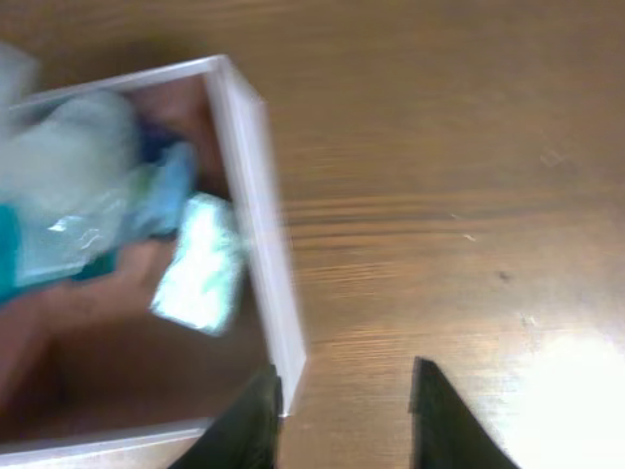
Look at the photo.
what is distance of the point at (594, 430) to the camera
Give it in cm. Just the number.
30
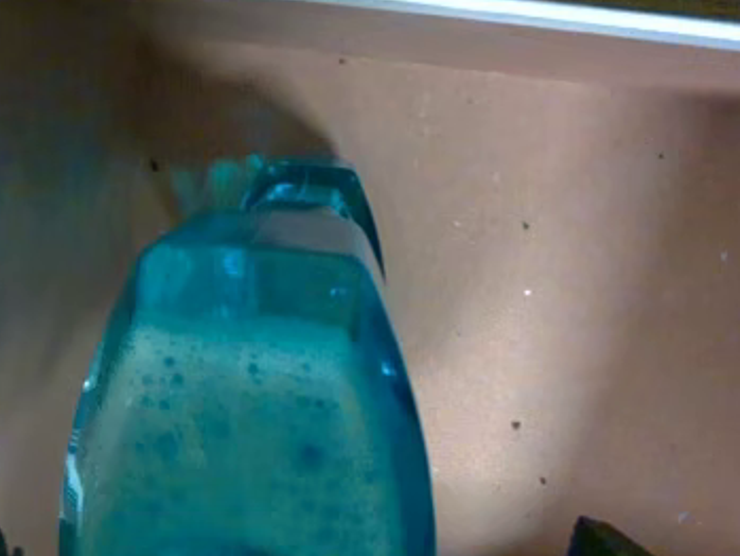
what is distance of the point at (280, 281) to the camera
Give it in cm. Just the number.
8
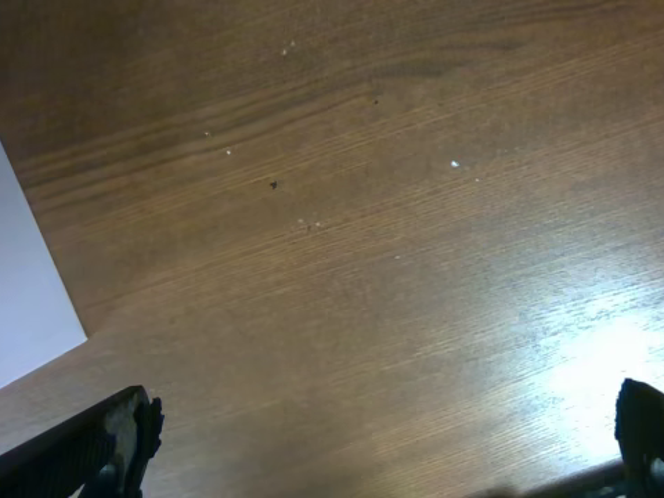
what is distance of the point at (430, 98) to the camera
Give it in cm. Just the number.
29
